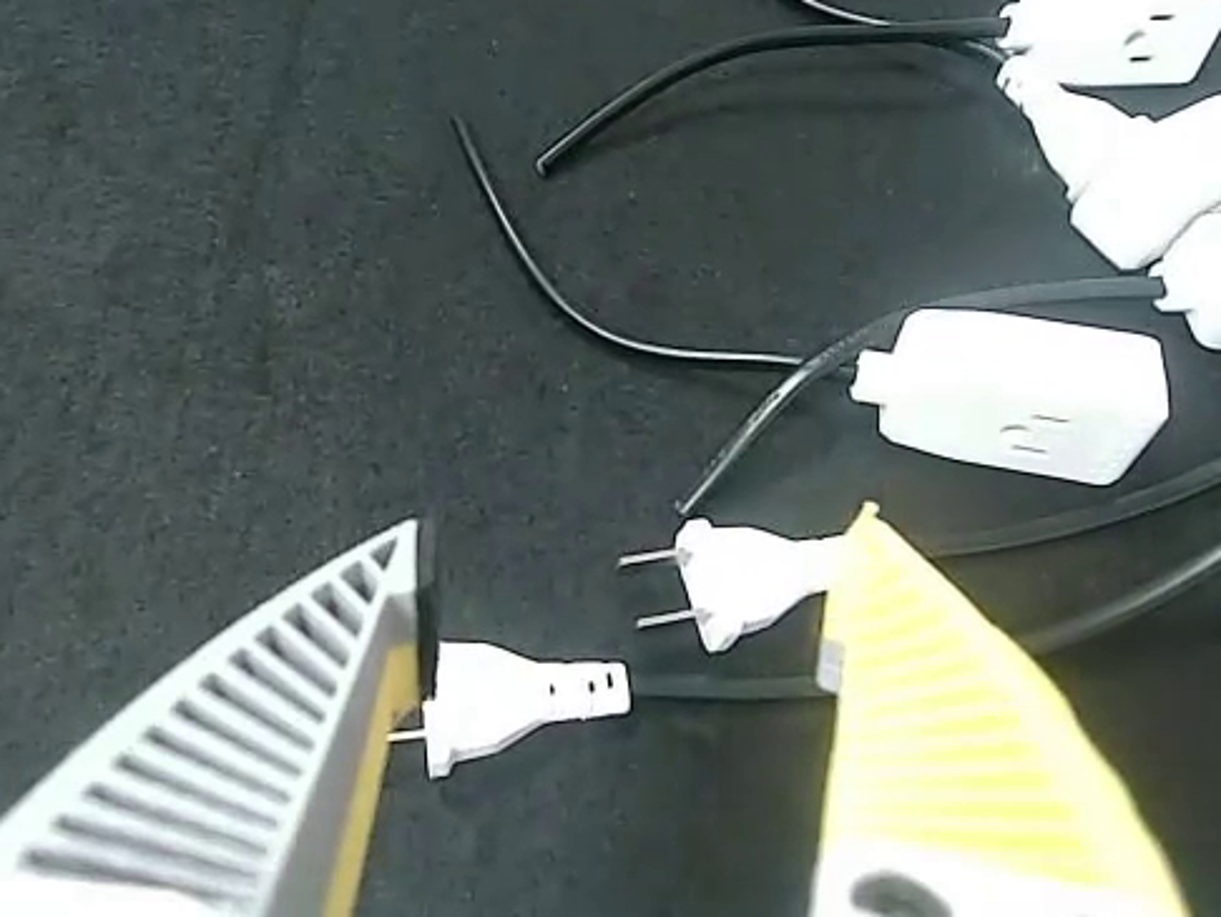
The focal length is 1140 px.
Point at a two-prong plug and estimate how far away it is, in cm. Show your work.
Position in the image: (734, 581)
Edge pixels: (718, 655), (734, 525)
Span in the image = √((734 - 718)² + (655 - 525)²) = 131 px
Real span ≈ 2.5 cm
Depth = focal length · real span / span in the image = 1140 · 2.5 / 131 = 21.8 cm
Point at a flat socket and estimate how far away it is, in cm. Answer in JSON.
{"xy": [1033, 395], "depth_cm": 22.0}
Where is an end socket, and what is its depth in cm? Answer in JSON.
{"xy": [1124, 6], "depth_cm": 27.9}
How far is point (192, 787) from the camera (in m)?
0.089
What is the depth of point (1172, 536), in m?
0.233
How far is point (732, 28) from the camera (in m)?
0.305
